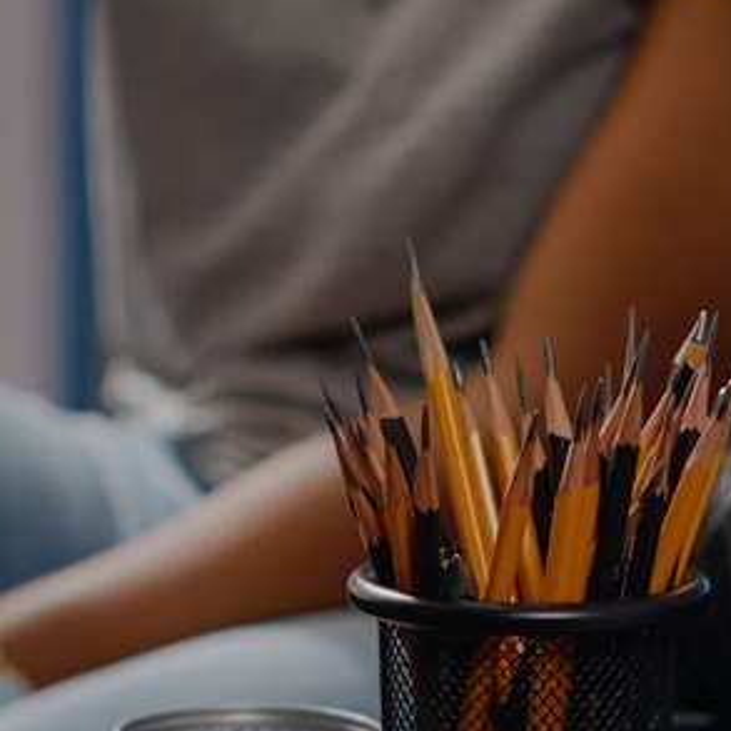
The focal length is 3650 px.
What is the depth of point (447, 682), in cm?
101.7
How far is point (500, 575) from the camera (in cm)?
100.7
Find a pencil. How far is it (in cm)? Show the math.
Position in the image: (450, 435)
Edges: (410, 243), (482, 595)
Size in pixels = √((482 − 410)² + (595 − 243)²) = 359 px
Physical size ≈ 10.2 cm
Distance = focal length × physical size ÷ size in pixels = 3650 × 10.2 ÷ 359 = 103.7 cm
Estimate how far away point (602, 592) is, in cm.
101.3
